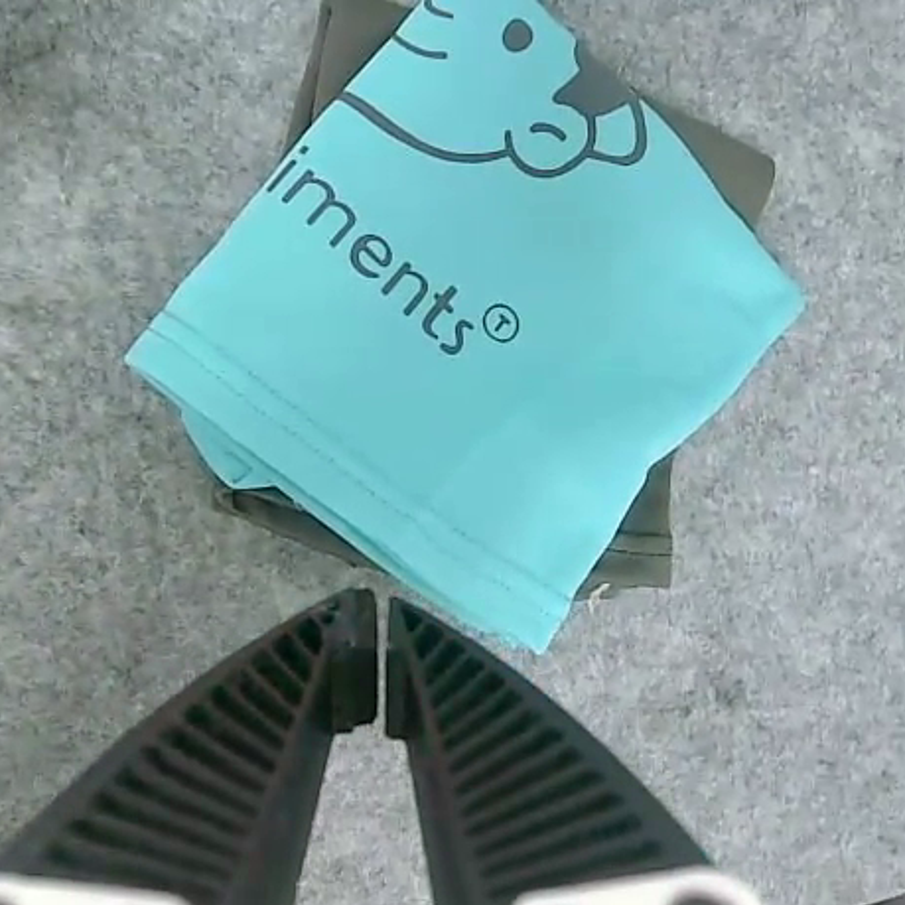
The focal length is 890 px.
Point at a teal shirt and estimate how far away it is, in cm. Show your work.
Location: (482, 336)
Edges: (282, 160), (652, 462)
Size in the image = √((652 − 282)² + (462 − 160)²) = 478 px
Actual size ≈ 13.8 cm
Depth = focal length × actual size ÷ size in the image = 890 × 13.8 ÷ 478 = 25.7 cm
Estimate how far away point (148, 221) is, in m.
0.274
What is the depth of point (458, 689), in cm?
11.3
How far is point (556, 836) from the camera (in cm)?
8.7
